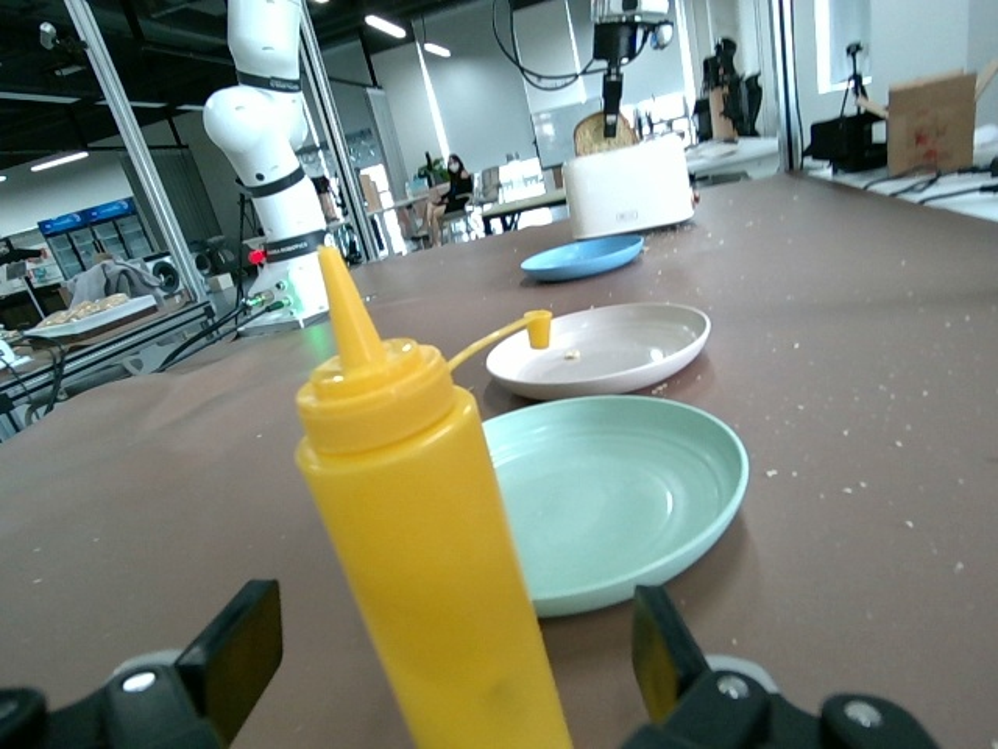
**alignment move for the yellow squeeze bottle near column 393, row 451 (inches)?**
Left: 0.6 in, then up: 1.8 in.

**need to line the fingers up with the mint-green plate near column 621, row 487, which way, left or right?**
Right.

**Along the approach axis only, how far from the fingertips to the mint-green plate near column 621, row 487 (inches)?**
7.0 in.

